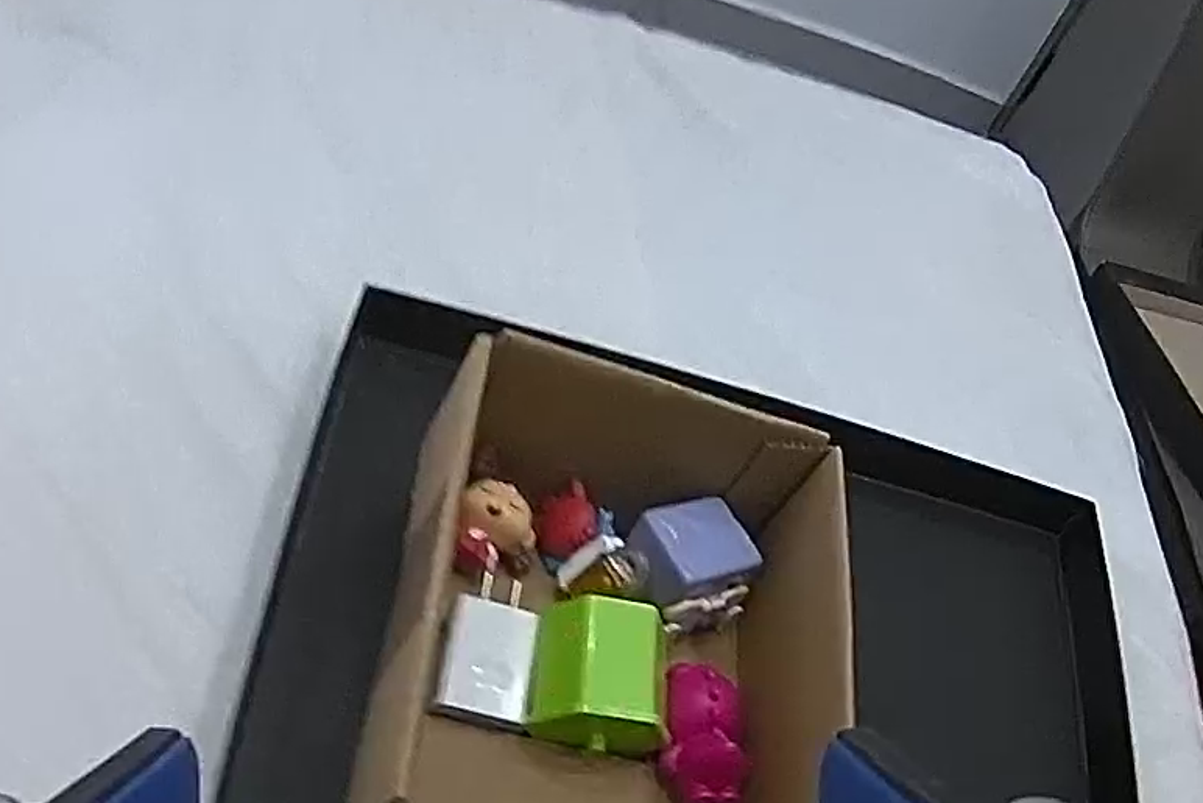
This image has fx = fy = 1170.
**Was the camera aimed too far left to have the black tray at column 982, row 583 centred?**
yes

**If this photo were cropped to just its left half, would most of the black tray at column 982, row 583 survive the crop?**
no

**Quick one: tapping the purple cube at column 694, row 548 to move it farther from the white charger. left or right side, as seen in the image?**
left

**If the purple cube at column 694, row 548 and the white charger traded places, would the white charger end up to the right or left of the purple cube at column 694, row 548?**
right

